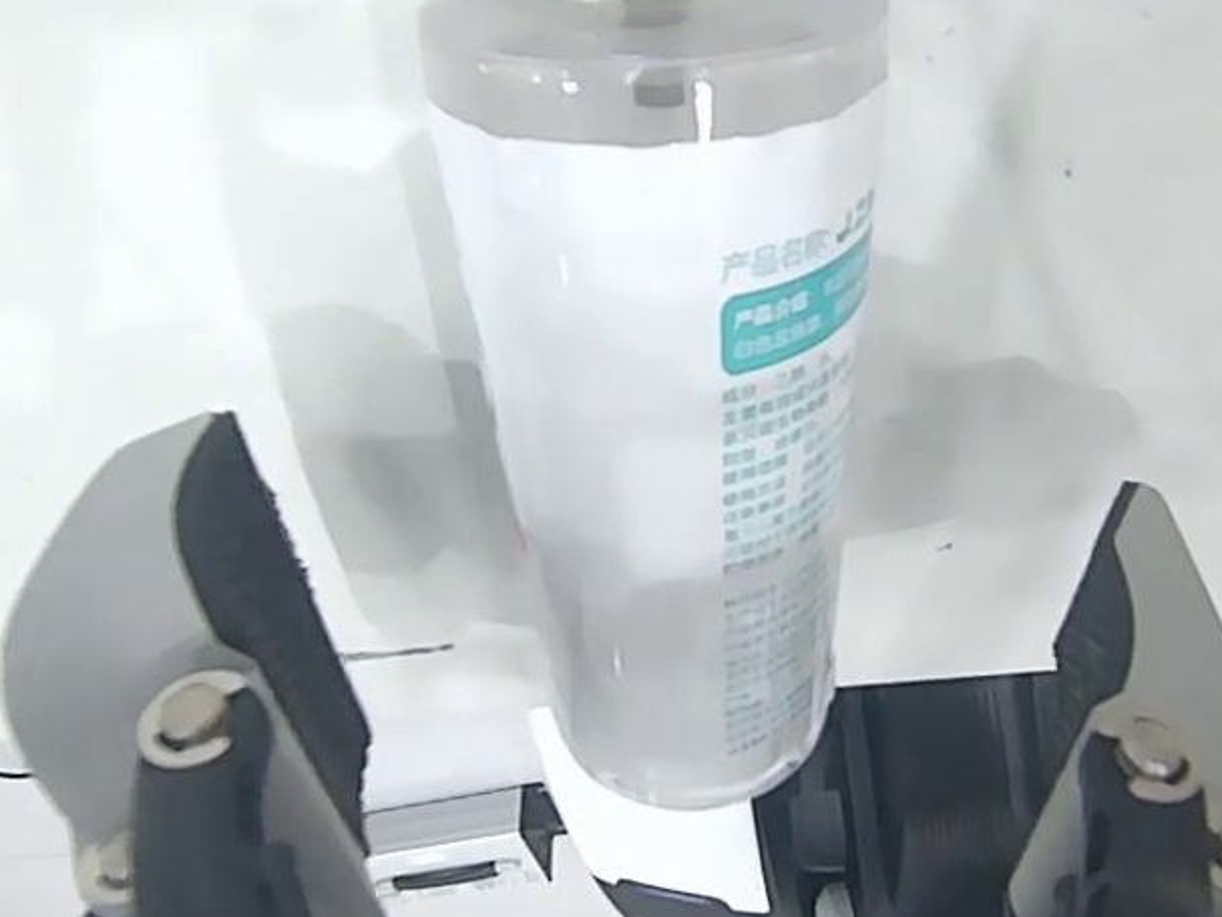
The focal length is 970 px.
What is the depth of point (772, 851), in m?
0.733
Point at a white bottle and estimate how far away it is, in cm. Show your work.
Pixel: (654, 75)
Endpoints: (435, 103), (879, 103)
Span in the image = 879 - 435 = 444 px
True span ~ 3.5 cm
Distance from the camera = focal length * true span / span in the image = 970 * 3.5 / 444 = 7.6 cm
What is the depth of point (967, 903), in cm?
71.4
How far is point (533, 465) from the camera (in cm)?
9.6
